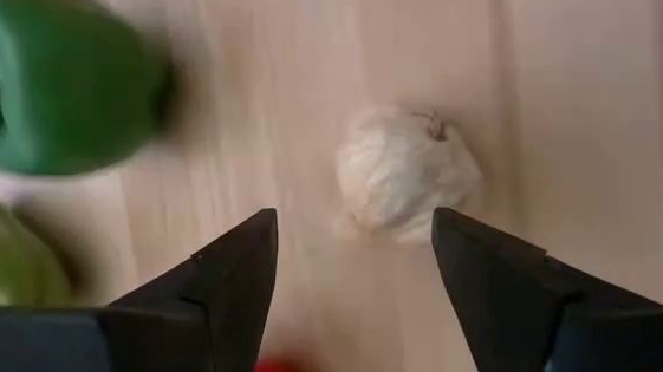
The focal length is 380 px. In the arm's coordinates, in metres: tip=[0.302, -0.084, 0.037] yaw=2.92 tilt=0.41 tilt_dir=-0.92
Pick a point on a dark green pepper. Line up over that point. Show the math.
Dark green pepper: pixel (52, 72)
Going straight down, the gripper lands at: (369, 217)
Gap right in the picture: about -0.102 m
Gap up in the picture: about 0.049 m
Picture right, in the arm's axes = (cos(yaw), sin(yaw)) = (cos(2.92), sin(2.92)) = (-0.976, 0.220)
Picture up, in the arm's axes = (-sin(yaw), cos(yaw)) = (-0.220, -0.976)
Move = gap right * picture right + gap up * picture up = -0.102 * (-0.976, 0.220) + 0.049 * (-0.220, -0.976) = (0.089, -0.070) m
Target = tip + move = (0.302, -0.084) + (0.089, -0.070) = (0.391, -0.154) m
Length of the move = sqrt(0.089^2 + (-0.070)^2) = 0.113 m
Lined up before the move (within 0.02 m)? 0.113 >= 0.02, so no
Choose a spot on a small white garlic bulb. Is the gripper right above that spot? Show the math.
Small white garlic bulb: pixel (409, 174)
Going straight down, the gripper lands at: (369, 217)
Gap right in the picture: about 0.012 m
Gap up in the picture: about 0.015 m
Picture right, in the arm's axes = (cos(yaw), sin(yaw)) = (cos(2.92), sin(2.92)) = (-0.976, 0.220)
Picture up, in the arm's axes = (-sin(yaw), cos(yaw)) = (-0.220, -0.976)
Move = gap right * picture right + gap up * picture up = 0.012 * (-0.976, 0.220) + 0.015 * (-0.220, -0.976) = (-0.015, -0.012) m
Target = tip + move = (0.302, -0.084) + (-0.015, -0.012) = (0.287, -0.096) m
Length of the move = sqrt((-0.015)^2 + (-0.012)^2) = 0.019 m
Lined up (within 0.02 m)? 0.019 < 0.02, so yes
